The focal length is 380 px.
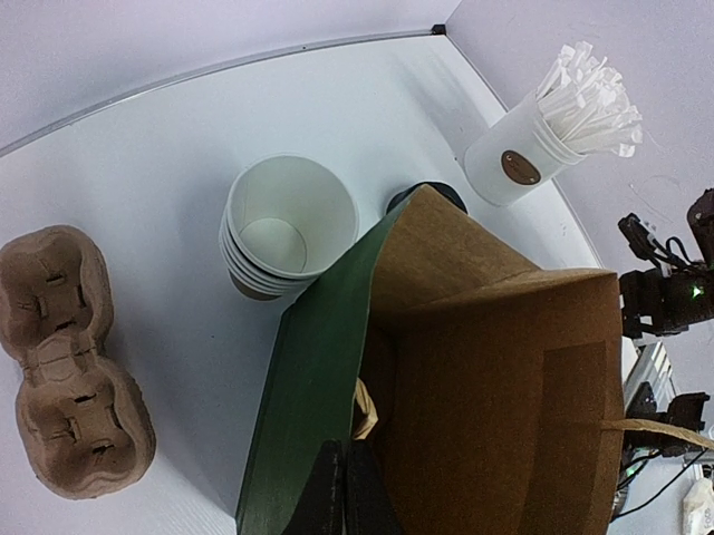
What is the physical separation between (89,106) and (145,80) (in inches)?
3.07

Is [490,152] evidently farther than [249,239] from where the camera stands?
Yes

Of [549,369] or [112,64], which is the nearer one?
[549,369]

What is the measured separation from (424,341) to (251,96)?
347 mm

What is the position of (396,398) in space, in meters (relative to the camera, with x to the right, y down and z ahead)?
(0.045, 0.124, 0.324)

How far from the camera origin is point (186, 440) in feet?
0.967

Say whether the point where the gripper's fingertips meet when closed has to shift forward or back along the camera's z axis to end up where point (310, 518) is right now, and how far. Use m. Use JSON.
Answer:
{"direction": "back", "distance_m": 0.034}

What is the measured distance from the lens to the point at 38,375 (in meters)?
0.213

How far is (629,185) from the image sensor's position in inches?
19.36

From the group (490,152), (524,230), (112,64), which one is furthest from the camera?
(524,230)

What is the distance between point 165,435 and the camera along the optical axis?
290mm

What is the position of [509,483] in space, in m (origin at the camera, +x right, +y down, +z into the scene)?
(0.095, 0.130, 0.182)

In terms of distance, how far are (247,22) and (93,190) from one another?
279mm

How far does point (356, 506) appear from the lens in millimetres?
62

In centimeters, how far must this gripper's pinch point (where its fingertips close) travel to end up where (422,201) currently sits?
9.3

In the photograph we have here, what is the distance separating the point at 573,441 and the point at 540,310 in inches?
2.99

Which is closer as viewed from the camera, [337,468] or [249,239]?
[337,468]

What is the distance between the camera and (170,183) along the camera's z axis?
361 mm

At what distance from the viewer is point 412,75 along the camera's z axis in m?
0.536

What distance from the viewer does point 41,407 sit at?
217 millimetres

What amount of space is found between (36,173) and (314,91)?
35.5 cm

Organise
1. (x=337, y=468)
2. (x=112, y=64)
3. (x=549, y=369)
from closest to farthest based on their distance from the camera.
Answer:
(x=337, y=468) < (x=549, y=369) < (x=112, y=64)

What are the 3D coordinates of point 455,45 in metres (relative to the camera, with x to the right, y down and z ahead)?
(0.210, -0.415, 0.627)

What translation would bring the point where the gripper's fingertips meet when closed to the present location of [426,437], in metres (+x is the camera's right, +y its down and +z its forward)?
(0.062, 0.083, 0.173)

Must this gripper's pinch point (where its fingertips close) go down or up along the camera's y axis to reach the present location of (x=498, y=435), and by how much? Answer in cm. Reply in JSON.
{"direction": "down", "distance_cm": 5.4}

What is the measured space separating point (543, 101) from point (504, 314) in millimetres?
278

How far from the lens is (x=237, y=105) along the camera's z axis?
41.7 centimetres
